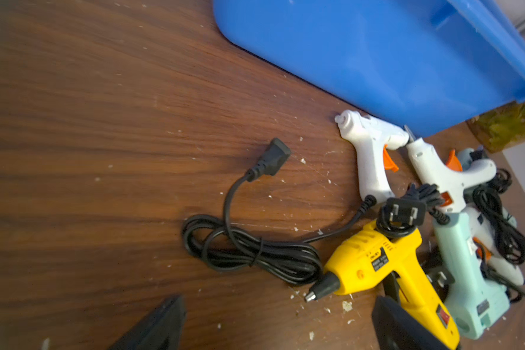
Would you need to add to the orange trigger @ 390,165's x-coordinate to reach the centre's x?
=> no
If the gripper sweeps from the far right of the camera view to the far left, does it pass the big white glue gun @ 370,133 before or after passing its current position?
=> before
